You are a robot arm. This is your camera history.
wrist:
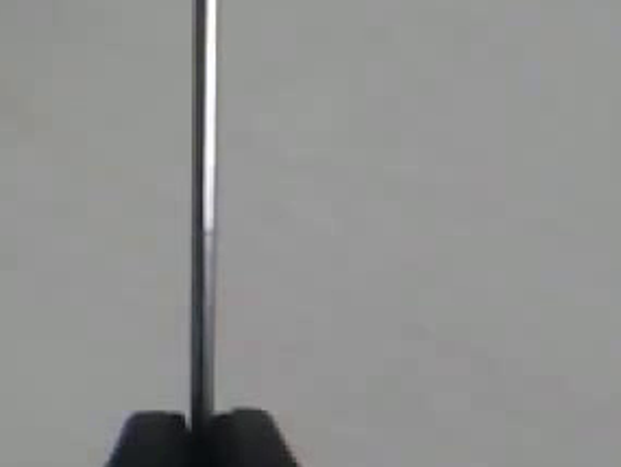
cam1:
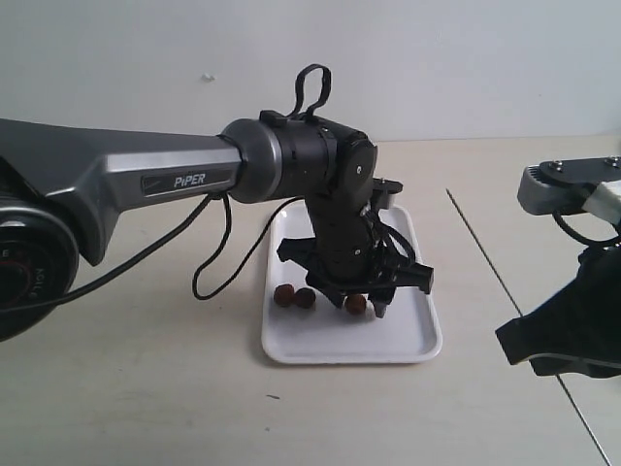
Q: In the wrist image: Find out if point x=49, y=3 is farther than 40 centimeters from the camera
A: No.
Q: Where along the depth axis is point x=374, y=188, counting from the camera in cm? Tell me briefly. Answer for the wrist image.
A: It's about 25.6 centimeters away.
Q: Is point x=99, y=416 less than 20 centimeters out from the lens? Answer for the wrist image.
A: No.
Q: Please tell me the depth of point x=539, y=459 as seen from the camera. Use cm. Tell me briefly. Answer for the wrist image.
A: I'd estimate 25.8 centimeters.
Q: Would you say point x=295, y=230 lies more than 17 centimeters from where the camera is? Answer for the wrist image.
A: Yes.
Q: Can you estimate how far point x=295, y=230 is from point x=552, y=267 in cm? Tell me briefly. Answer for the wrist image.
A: About 5.9 centimeters apart.
